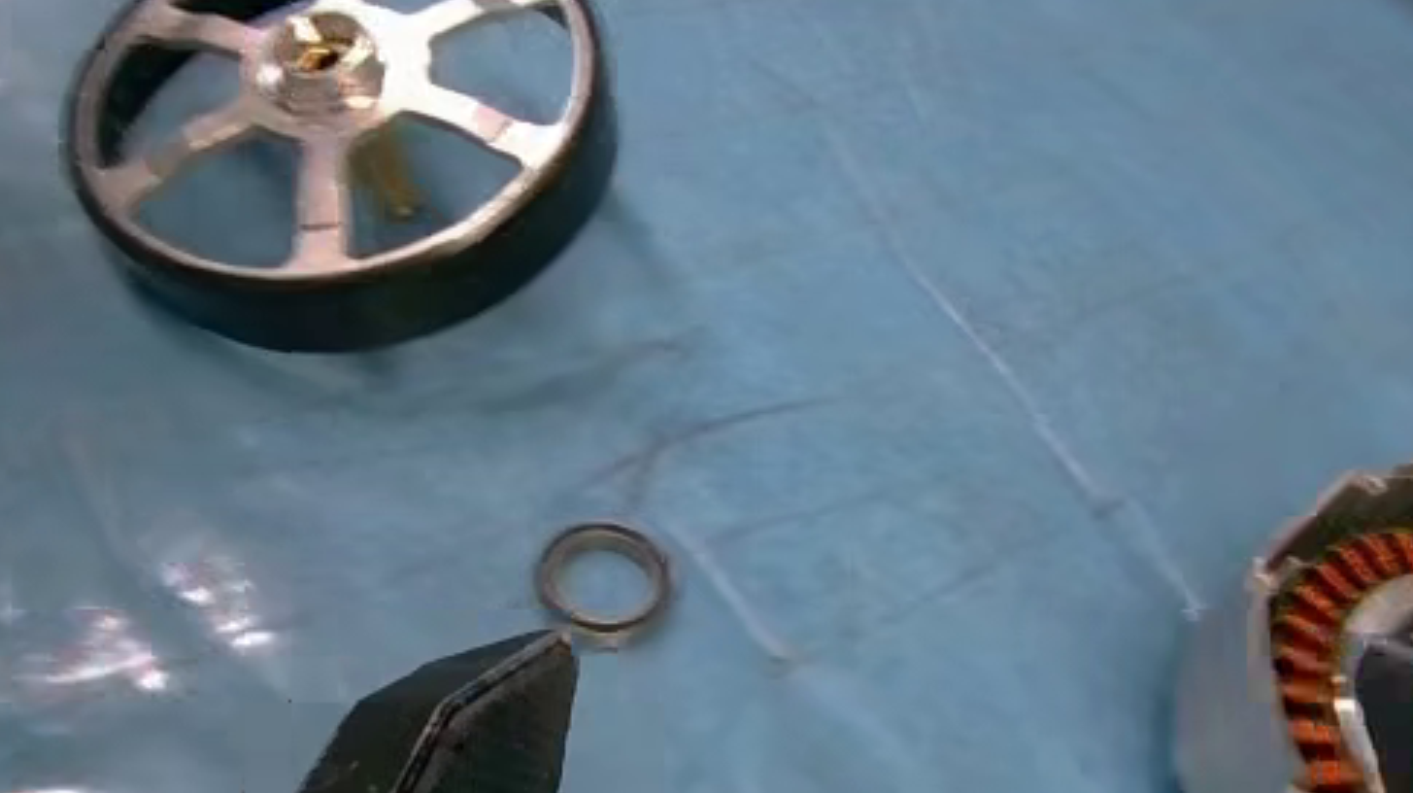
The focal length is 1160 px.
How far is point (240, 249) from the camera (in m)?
0.188
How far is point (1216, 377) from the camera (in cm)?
23.6
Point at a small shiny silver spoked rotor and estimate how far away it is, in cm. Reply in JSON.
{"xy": [330, 65], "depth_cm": 17.7}
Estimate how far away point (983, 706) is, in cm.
17.4
